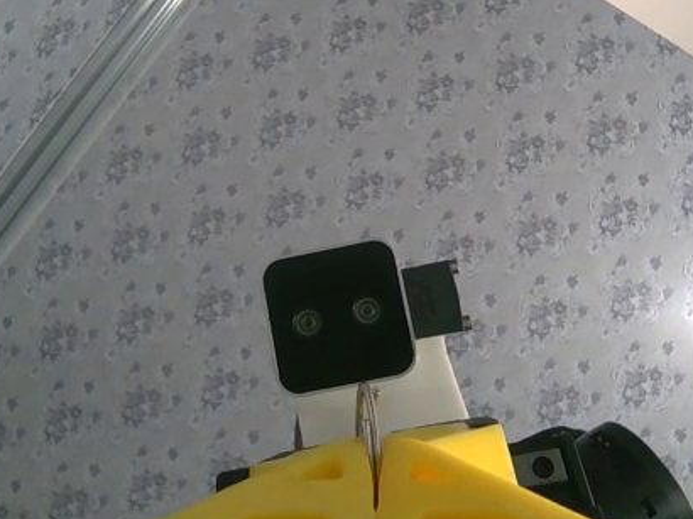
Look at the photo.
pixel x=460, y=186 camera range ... 0.695 m
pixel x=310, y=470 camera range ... 0.082 m
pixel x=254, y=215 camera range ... 0.715 m
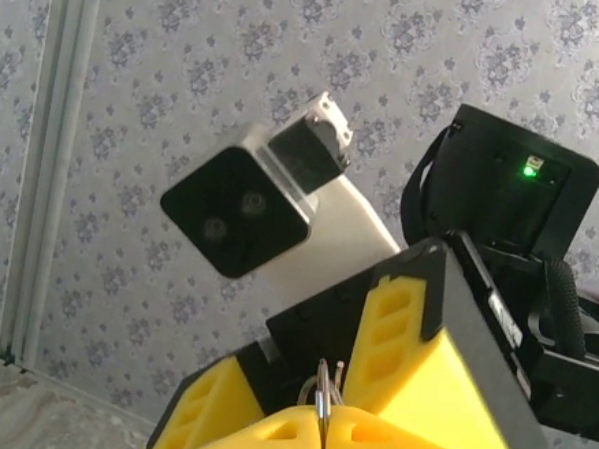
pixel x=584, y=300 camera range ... 0.288 m
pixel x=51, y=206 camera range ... 0.788 m
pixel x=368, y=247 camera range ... 0.200 m
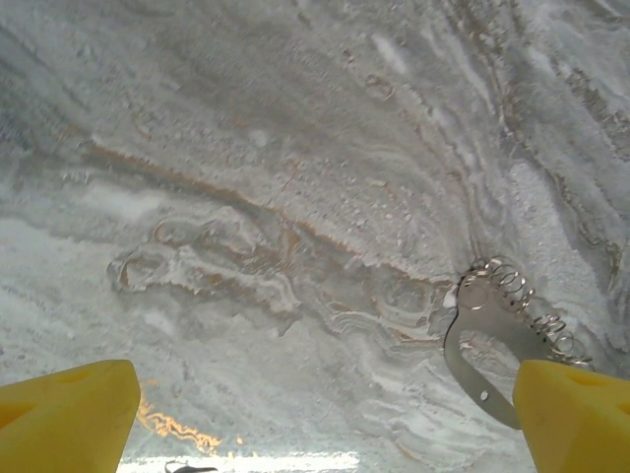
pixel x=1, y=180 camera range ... 0.176 m
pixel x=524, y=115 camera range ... 0.318 m
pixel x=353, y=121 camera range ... 0.252 m
